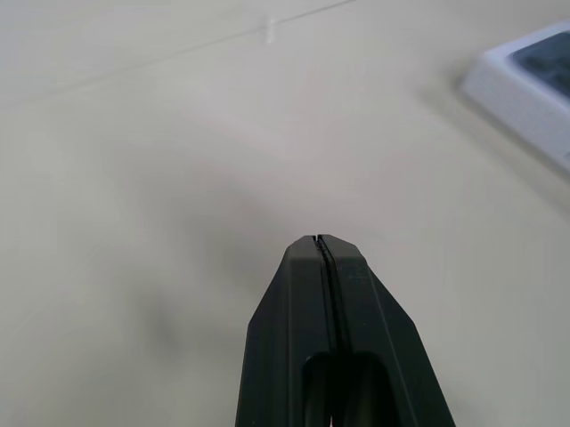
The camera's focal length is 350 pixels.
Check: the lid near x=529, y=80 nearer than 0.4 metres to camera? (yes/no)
yes
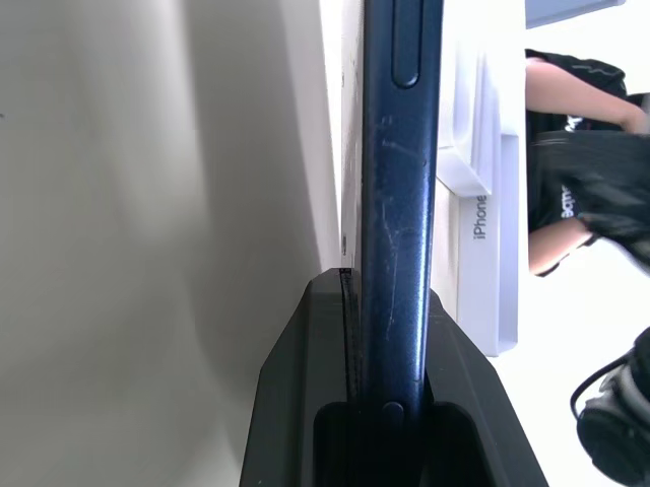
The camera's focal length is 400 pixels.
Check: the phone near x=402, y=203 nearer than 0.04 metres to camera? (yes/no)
no
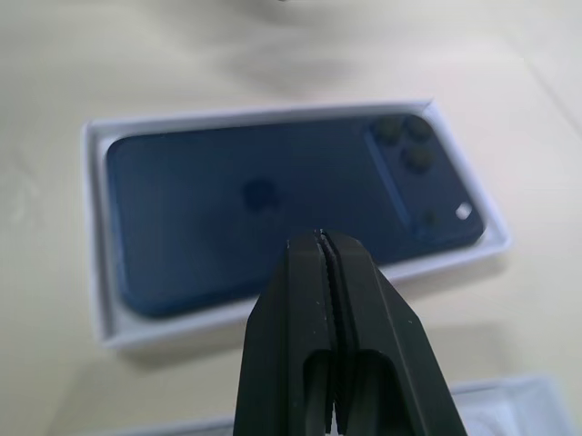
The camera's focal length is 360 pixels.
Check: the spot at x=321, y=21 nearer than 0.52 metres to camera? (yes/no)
yes
